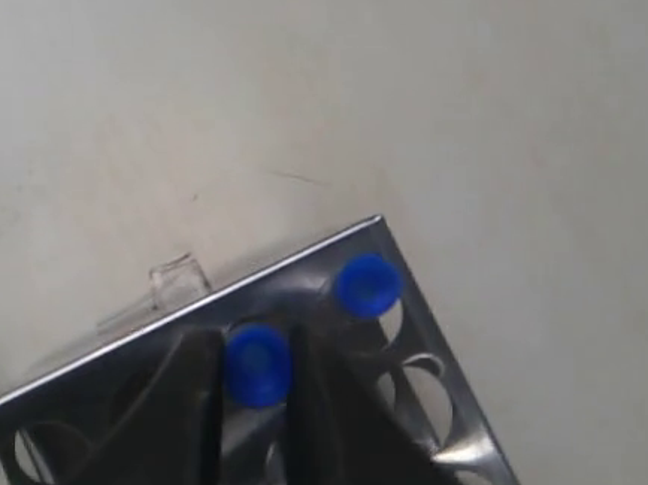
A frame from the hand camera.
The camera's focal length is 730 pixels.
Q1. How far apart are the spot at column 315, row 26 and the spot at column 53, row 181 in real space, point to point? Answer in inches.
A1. ~4.4 inches

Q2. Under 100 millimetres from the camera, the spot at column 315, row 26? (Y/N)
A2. N

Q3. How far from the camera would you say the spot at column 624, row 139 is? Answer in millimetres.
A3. ~300 millimetres

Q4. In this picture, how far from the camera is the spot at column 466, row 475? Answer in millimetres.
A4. ~178 millimetres

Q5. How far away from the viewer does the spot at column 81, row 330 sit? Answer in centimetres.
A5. ~23.9 centimetres

